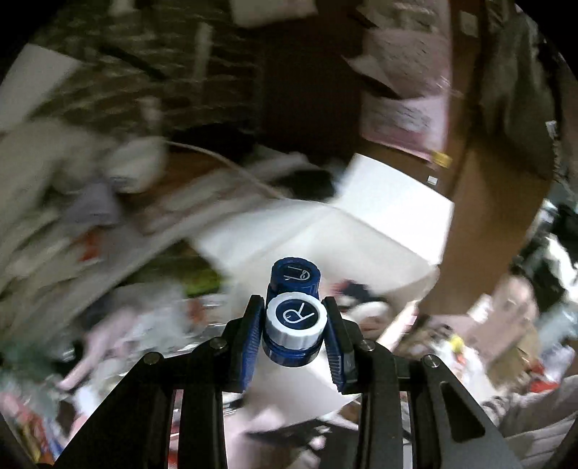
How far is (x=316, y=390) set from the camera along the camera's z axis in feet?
0.762

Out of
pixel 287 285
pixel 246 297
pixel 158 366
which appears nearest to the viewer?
pixel 158 366

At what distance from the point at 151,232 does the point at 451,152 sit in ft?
1.861

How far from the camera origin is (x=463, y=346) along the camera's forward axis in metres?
0.658

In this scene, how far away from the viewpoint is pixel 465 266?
0.498 m

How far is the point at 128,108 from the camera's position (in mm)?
362

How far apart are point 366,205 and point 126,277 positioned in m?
0.388

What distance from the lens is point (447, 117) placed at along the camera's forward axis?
28.9 cm

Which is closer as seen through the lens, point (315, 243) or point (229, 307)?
point (229, 307)

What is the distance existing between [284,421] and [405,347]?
74.9 cm

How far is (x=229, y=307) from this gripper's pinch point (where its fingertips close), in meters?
0.084

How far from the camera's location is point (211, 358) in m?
0.070

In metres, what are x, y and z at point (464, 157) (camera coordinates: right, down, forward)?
(0.368, -0.185, 0.328)

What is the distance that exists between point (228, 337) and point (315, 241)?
20.1 centimetres

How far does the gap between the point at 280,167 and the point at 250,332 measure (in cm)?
43.1

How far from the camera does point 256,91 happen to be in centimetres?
60.7

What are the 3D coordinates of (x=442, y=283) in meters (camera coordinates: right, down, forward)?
(0.485, 0.116, 0.570)

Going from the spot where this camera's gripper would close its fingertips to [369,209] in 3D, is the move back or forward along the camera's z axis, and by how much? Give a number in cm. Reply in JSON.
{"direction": "forward", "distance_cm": 10.8}

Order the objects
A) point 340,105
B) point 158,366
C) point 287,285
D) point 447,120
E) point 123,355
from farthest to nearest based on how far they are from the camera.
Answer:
point 340,105 > point 447,120 > point 123,355 > point 287,285 > point 158,366

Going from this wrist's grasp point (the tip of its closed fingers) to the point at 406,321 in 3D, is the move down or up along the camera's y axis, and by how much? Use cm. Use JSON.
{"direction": "down", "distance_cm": 3.3}

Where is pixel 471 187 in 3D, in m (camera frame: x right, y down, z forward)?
(0.404, -0.129, 0.355)

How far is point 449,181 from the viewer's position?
0.376 meters

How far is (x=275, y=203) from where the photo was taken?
30.6 cm

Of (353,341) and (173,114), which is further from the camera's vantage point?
(173,114)

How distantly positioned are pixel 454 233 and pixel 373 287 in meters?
0.355

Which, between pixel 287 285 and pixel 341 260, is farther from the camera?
pixel 341 260

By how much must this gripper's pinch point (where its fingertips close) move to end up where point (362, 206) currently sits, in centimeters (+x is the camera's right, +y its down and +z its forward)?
(8.5, -8.0, 11.1)
